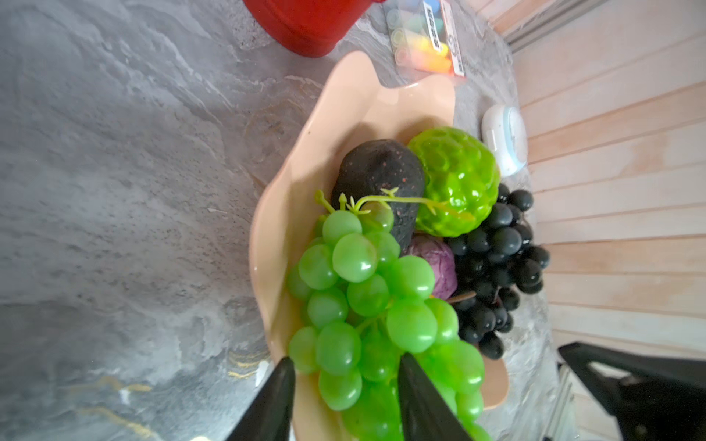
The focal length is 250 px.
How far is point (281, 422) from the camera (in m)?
0.075
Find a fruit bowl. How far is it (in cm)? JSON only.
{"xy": [361, 111], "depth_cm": 15.2}
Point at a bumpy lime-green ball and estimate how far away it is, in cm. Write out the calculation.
Location: (462, 170)
Edges: (451, 127), (461, 234)
Size in the image = √((461 - 451)² + (234 - 127)²) = 107 px
Physical size ≈ 7.0 cm
Depth = focal length · physical size / size in the image = 250 · 7.0 / 107 = 16.4 cm
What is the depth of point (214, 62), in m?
0.147
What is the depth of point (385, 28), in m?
0.256
